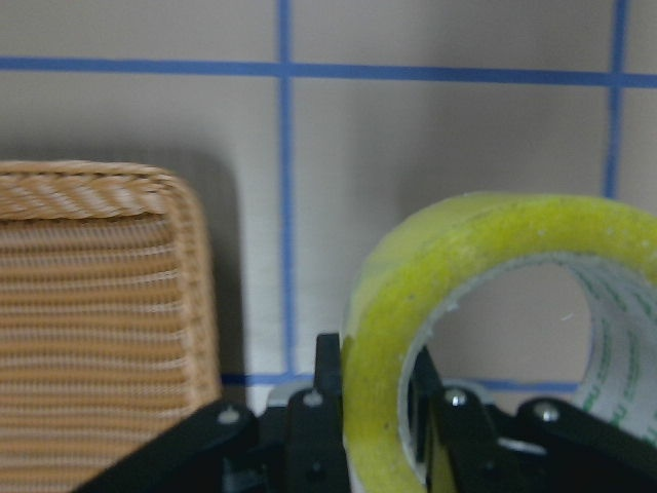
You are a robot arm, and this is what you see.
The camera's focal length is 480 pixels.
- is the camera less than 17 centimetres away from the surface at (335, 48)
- no
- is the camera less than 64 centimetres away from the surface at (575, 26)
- yes
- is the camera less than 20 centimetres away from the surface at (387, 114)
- no
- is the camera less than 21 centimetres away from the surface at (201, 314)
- no
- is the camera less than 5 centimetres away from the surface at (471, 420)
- no
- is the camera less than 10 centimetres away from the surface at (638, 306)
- no
